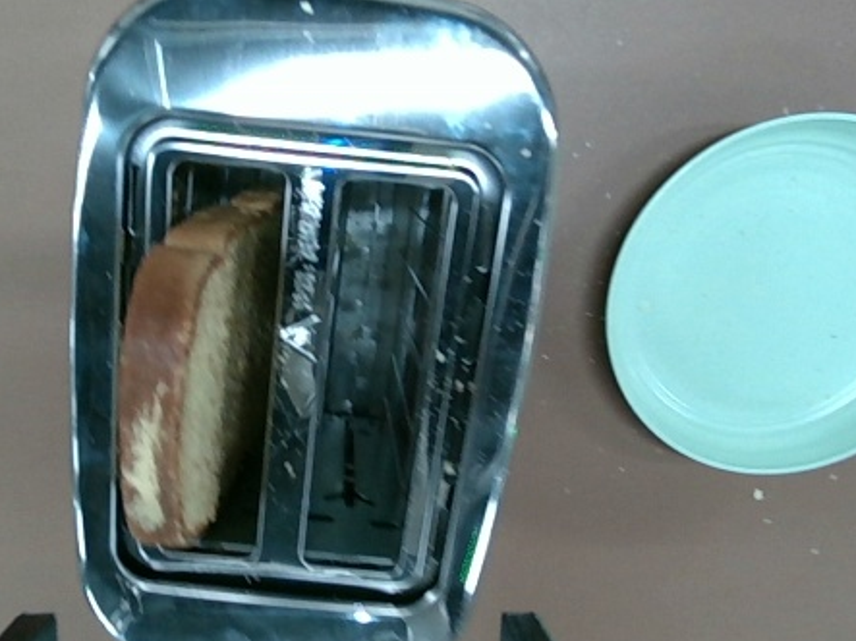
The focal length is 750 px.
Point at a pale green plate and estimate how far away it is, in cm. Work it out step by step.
Pixel: (775, 298)
Endpoints: (773, 120), (773, 472)
Size in pixels = 472 - 120 = 352 px
True size ~ 19.8 cm
Depth = focal length * true size / size in pixels = 750 * 19.8 / 352 = 42.2 cm
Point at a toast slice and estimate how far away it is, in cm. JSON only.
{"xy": [199, 317], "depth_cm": 21.1}
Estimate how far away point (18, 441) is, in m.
0.455
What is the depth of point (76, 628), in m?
0.491
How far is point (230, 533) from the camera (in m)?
0.270
